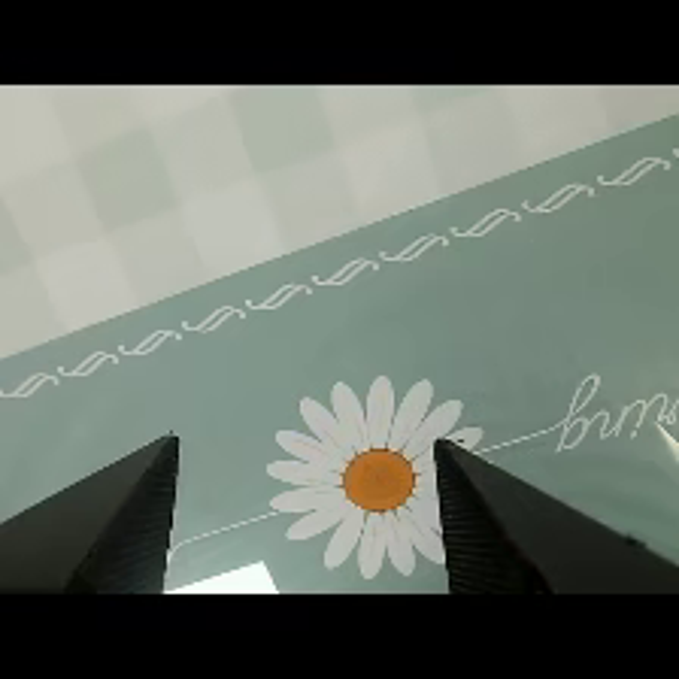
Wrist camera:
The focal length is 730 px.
Query: depth of the spot at (134,231)
Roughly is fine.
Result: 352 mm
Query: How far off is the spot at (140,374) from whoever took this picture? Roughly is fine.
Result: 374 mm
Query: What distance is the spot at (271,316) from the camera at? Roughly is fine.
Result: 363 mm
Query: Checking: how far is the spot at (271,316) from the spot at (268,392)? Roughly is fine.
Result: 40 mm
Query: Please estimate how far the spot at (140,374) lies from the spot at (183,180). Roughly is fine.
Result: 101 mm
Query: The spot at (632,277) — depth? Roughly is fine.
Result: 351 mm
